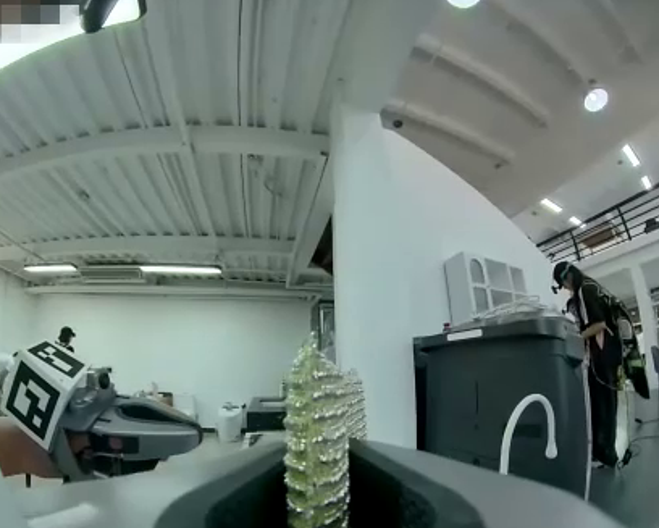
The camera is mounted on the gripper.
How much further from the lens than the spot at [527, 431] is the spot at [115, 251] in m? No need to be exact.
2.3 m
Please report the distance between the lens and the spot at [141, 173]. Give it in m. No need to be exact.
1.9 m
Are the camera and the spot at [528, 270] separated by more than 4 m?
Nope
How far from the spot at [141, 173] is the spot at [115, 251] in m? No need to be exact.
1.6 m
Tell me the distance from the camera to the spot at [222, 380]. Give it in m. No need to be exact.
3.5 m
